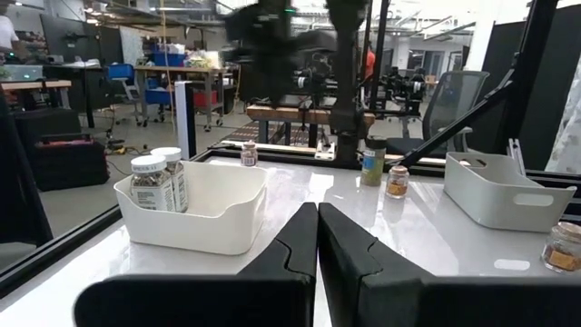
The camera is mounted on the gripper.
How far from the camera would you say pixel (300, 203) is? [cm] 54.5 cm
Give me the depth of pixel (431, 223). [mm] 489 mm
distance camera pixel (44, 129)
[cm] 256.9 cm
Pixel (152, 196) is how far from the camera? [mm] 380 mm
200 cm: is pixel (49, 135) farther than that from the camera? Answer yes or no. Yes
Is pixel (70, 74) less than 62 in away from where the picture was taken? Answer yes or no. No
